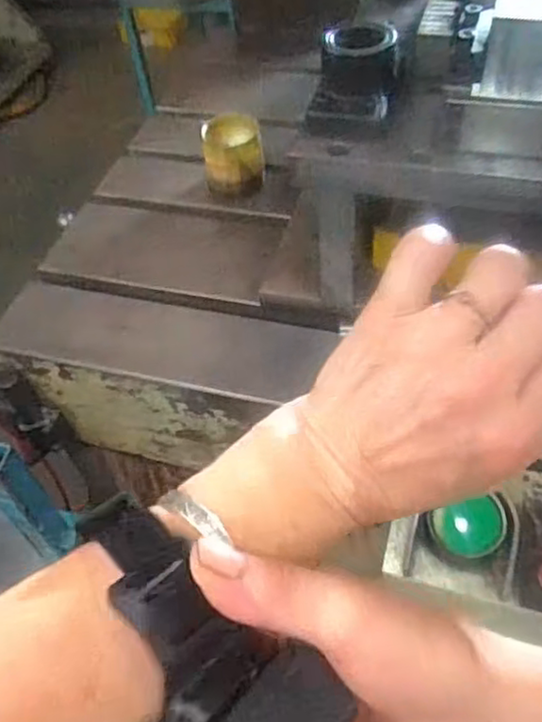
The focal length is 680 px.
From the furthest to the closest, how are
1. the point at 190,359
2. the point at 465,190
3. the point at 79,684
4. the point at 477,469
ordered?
the point at 190,359 > the point at 465,190 > the point at 477,469 > the point at 79,684

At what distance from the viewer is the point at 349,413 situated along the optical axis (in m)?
0.263

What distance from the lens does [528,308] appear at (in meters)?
0.247

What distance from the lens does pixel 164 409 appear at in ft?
2.698

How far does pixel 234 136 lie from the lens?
3.083ft

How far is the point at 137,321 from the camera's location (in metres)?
0.860

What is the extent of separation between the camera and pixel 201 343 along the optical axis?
0.864 metres

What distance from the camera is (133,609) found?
21.6cm

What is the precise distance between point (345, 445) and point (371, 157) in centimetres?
45.3

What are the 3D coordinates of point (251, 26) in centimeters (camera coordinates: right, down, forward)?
(-3.8, -64.7, 129.3)

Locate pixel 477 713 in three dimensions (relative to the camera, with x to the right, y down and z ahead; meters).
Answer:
(0.065, 0.112, 0.219)

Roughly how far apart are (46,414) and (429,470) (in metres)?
0.743

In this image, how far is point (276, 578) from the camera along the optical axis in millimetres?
219

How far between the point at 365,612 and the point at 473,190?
0.488 meters

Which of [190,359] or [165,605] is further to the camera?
[190,359]

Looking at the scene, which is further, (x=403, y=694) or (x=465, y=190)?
(x=465, y=190)

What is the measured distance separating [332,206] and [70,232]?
1.517ft

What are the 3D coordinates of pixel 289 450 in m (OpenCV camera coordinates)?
(0.007, 0.034, 0.262)

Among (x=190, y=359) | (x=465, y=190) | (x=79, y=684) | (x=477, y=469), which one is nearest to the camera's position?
(x=79, y=684)

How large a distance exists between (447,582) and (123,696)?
48.0 centimetres

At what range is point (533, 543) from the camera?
0.656m

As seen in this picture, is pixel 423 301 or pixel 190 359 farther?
pixel 190 359

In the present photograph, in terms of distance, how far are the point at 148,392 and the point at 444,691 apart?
62.7cm
